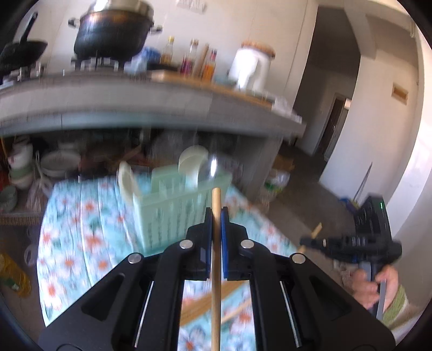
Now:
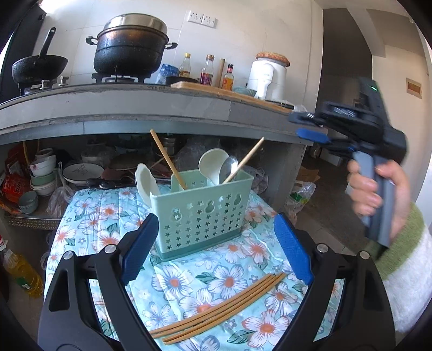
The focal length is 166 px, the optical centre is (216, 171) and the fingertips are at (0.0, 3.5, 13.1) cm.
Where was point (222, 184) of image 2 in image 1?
[201, 182]
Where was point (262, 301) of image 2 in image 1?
[239, 294]
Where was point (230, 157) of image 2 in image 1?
[210, 158]
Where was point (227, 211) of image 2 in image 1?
[205, 206]
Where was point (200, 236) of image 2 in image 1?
[179, 230]
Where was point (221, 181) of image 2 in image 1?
[200, 178]
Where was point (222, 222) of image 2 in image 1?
[200, 217]
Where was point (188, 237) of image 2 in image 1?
[168, 231]
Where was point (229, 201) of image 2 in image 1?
[208, 197]
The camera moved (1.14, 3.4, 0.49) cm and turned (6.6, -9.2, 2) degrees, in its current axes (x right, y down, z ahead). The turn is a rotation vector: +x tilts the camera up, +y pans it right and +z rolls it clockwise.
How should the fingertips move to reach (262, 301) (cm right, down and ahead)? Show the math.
Same point in image 1: (239, 294)
Lens distortion: too large to triangulate
Estimated depth ≈ 19.7 cm
Right of the camera ≈ 7.2 cm
Down from the camera ≈ 20.7 cm
Offset = (right, down, depth) - fingertips = (7.2, 20.7, 19.7) - (0.0, 3.5, 13.1) = (7.2, 17.2, 6.6) cm
Between the fingers? no
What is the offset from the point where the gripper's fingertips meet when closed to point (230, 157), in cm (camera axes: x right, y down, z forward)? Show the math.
Same point in image 1: (210, 158)
Lens distortion: small
Without the rotation = (210, 158) rotated by (-6.6, 9.2, -2) degrees = (237, 177)
Shift in y = 177 - 157 = 20 px
Pixels from centre = 177 - 171 = 6 px
Depth = (focal length * move down - pixels from centre * move ahead) / shift = (166 * 3.4 - 6 * 0.49) / 20 = (564.4 - 2.94) / 20 = 561.46 / 20 = 28.1 cm
Right of the camera = (x - centre x) * depth / focal length = (230 - 216) * 28.1 / 166 = 2.4 cm
Down from the camera = (y - centre y) * depth / focal length = (157 - 171) * 28.1 / 166 = -2.4 cm
Offset = (right, down, depth) - fingertips = (2.4, -2.4, 28.1) - (0.0, 3.5, 13.1) = (2.4, -5.9, 15.0) cm
Between the fingers? no
